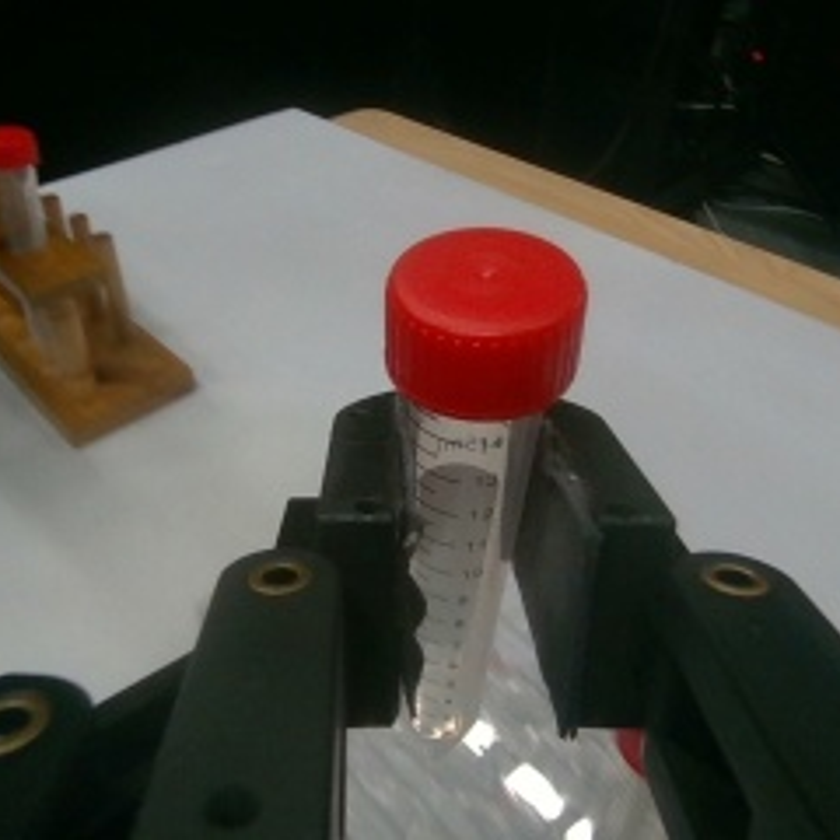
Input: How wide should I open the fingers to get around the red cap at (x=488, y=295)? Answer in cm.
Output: 2.0
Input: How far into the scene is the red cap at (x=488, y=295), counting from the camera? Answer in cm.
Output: 7.6
